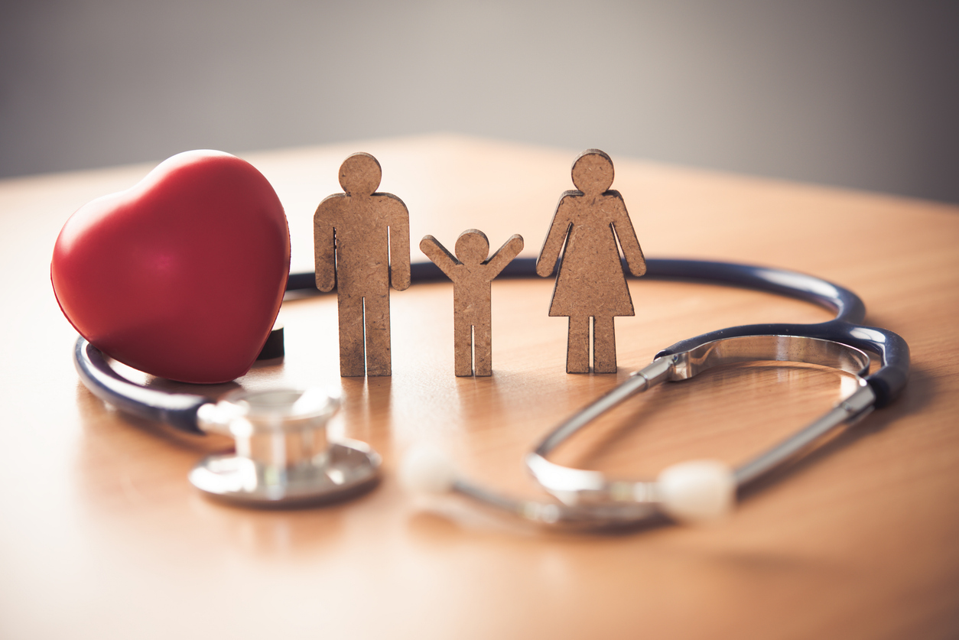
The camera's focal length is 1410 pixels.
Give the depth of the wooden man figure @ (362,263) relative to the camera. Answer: 43.8 cm
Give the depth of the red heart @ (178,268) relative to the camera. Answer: 41.4 cm
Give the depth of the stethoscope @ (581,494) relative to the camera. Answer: 33.8 cm
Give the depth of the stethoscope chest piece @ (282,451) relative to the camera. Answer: 35.2 cm
